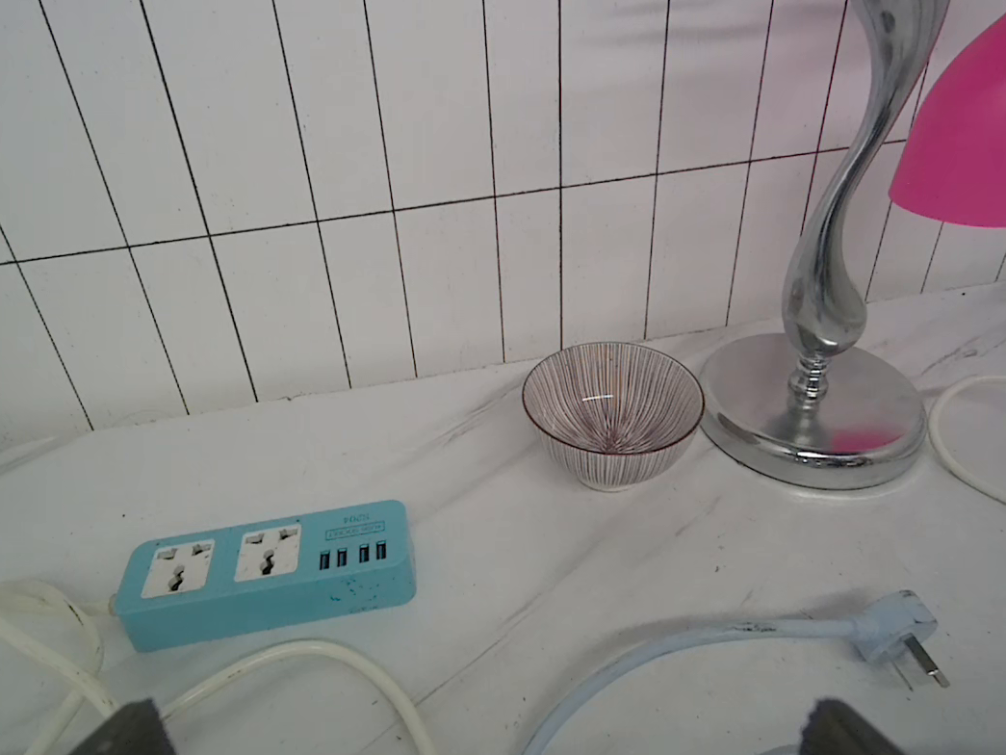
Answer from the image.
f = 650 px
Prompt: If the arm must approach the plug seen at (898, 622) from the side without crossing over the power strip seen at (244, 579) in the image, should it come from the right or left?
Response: right

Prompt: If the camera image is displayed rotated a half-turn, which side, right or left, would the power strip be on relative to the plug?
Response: right

